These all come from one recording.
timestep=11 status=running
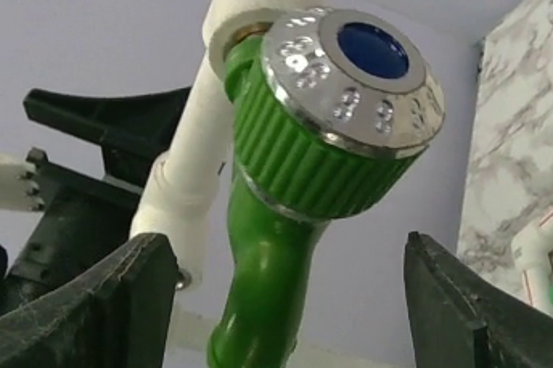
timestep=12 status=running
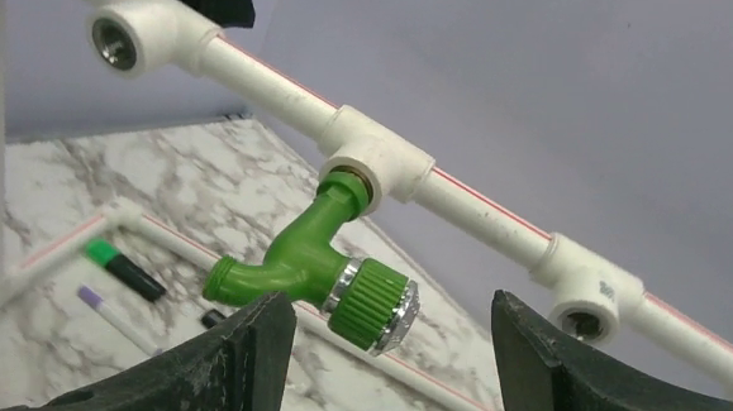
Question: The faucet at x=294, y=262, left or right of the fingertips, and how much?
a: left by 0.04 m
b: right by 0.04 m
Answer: a: left by 0.04 m

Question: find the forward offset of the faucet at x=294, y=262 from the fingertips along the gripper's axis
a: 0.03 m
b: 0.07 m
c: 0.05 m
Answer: c: 0.05 m

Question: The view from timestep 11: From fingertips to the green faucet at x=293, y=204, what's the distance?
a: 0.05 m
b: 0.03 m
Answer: b: 0.03 m

